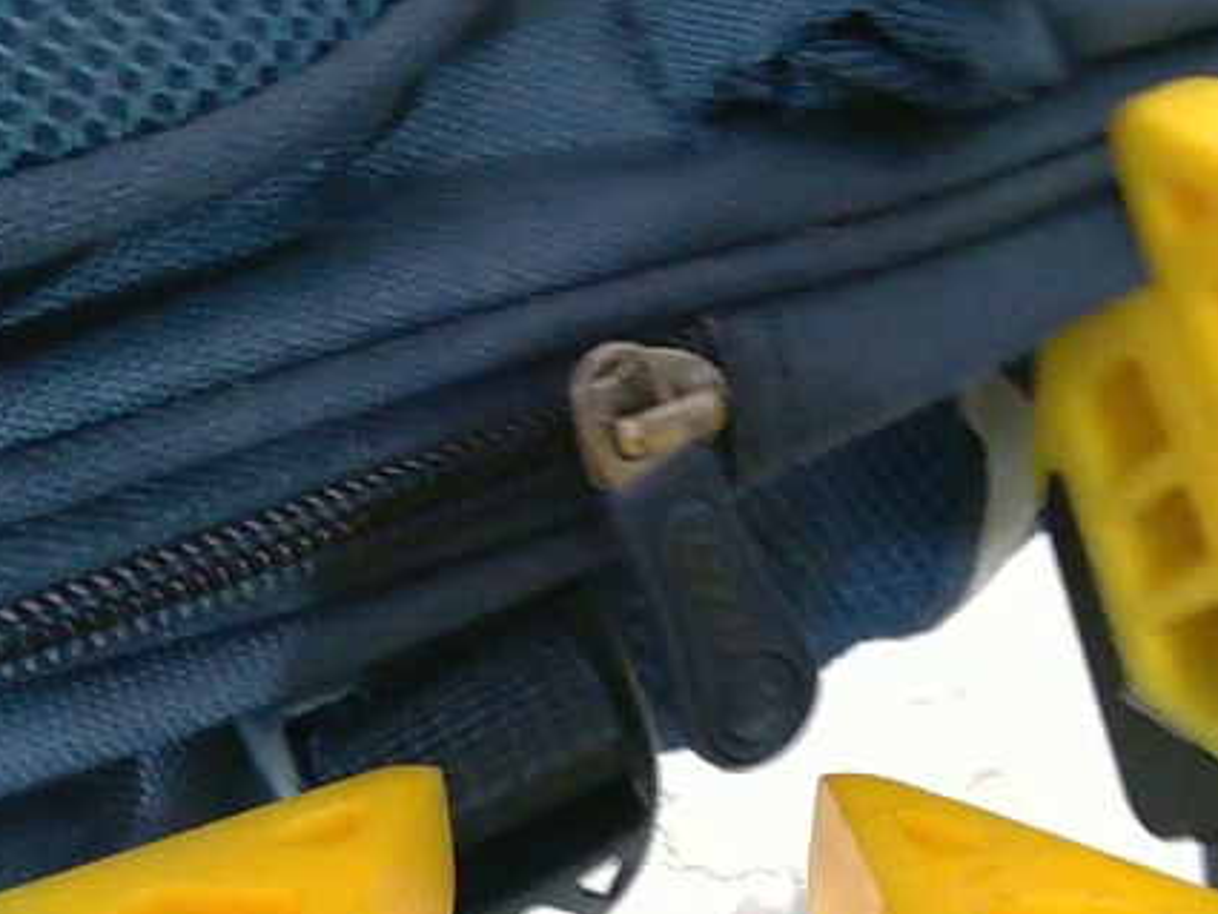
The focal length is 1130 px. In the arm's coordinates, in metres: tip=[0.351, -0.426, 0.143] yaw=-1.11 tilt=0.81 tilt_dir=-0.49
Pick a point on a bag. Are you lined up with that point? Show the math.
Bag: pixel (204, 167)
Going straight down, the gripper lands at: (579, 796)
Error right in the picture ≈ -0.030 m
Error up in the picture ≈ 0.053 m
Picture right, in the arm's axes = (cos(yaw), sin(yaw)) = (cos(-1.11), sin(-1.11)) = (0.445, -0.896)
Picture up, in the arm's axes = (-sin(yaw), cos(yaw)) = (0.896, 0.445)
Move = error right × picture right + error up × picture up = -0.030 × (0.445, -0.896) + 0.053 × (0.896, 0.445) = (0.034, 0.050) m
New position = tip + move = (0.351, -0.426) + (0.034, 0.050) = (0.385, -0.376) m
Distance to move = √(0.034² + 0.050²) = 0.060 m
Lined up (within 0.02 m)? 0.060 ≥ 0.02, so no
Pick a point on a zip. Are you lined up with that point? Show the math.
Zip: pixel (651, 405)
Going straight down, the gripper lands at: (579, 796)
Error right in the picture ≈ 0.004 m
Error up in the picture ≈ 0.036 m
Picture right, in the arm's axes = (cos(yaw), sin(yaw)) = (cos(-1.11), sin(-1.11)) = (0.445, -0.896)
Picture up, in the arm's axes = (-sin(yaw), cos(yaw)) = (0.896, 0.445)
Move = error right × picture right + error up × picture up = 0.004 × (0.445, -0.896) + 0.036 × (0.896, 0.445) = (0.034, 0.012) m
New position = tip + move = (0.351, -0.426) + (0.034, 0.012) = (0.385, -0.414) m
Distance to move = √(0.034² + 0.012²) = 0.036 m
Lined up (within 0.02 m)? 0.036 ≥ 0.02, so no
